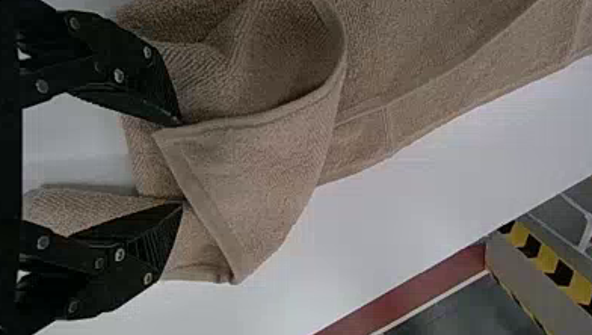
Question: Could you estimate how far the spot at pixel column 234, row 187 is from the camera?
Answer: 22.7 centimeters

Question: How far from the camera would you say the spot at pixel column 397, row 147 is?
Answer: 28.9 centimeters

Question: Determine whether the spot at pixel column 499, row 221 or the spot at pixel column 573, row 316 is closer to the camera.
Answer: the spot at pixel column 499, row 221

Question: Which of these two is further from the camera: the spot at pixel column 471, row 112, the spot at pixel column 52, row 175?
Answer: the spot at pixel column 471, row 112

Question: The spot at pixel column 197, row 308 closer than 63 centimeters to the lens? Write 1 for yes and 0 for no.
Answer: 1

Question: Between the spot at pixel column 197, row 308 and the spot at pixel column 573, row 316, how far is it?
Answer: 224.2 centimeters

